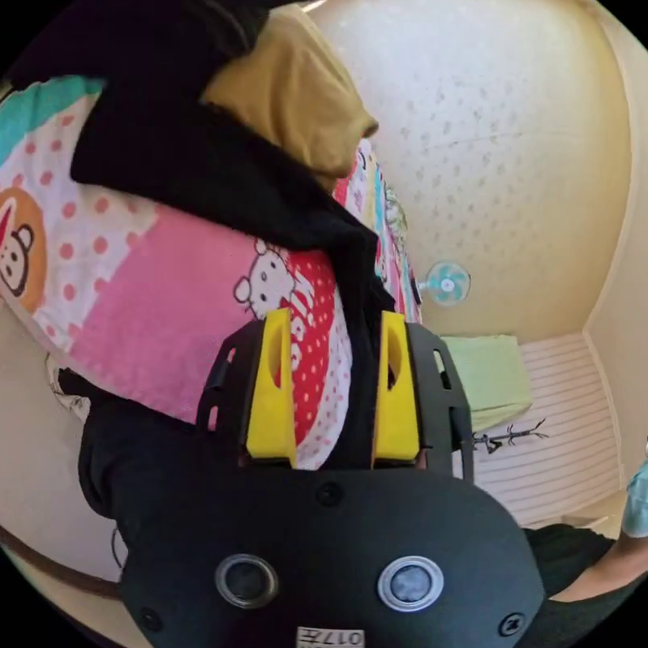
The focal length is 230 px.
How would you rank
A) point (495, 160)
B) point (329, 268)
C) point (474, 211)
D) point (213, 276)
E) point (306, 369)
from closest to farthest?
1. point (213, 276)
2. point (306, 369)
3. point (329, 268)
4. point (495, 160)
5. point (474, 211)

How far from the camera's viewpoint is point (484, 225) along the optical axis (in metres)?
1.384

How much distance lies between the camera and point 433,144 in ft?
3.511

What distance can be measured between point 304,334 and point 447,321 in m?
2.406

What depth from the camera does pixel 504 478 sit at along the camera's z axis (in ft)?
5.068

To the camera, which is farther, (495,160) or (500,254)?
(500,254)

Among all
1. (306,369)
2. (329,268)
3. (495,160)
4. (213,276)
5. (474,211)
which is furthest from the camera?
(474,211)

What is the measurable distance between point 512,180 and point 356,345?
1792 mm

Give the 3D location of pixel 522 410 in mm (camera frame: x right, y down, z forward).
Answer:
(2046, 933, 1713)

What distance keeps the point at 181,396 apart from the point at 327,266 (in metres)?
0.245

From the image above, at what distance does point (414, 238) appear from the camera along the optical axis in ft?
5.268

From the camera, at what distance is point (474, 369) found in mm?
2082

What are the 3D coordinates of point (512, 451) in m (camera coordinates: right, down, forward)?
(1.930, 1.355, 1.639)

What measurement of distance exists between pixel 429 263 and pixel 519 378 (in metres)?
1.616

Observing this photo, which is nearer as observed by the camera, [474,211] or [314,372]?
[314,372]

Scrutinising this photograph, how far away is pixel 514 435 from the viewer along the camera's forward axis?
5.400ft

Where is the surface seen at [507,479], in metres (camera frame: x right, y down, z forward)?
(1.821, 1.615, 1.515)

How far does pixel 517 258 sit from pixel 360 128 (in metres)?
2.074

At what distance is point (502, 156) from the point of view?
38.27 inches

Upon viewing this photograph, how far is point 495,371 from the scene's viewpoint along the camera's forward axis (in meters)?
1.982

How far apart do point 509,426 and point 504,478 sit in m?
0.569

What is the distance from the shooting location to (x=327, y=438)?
262 millimetres

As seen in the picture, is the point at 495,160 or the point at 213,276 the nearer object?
the point at 213,276
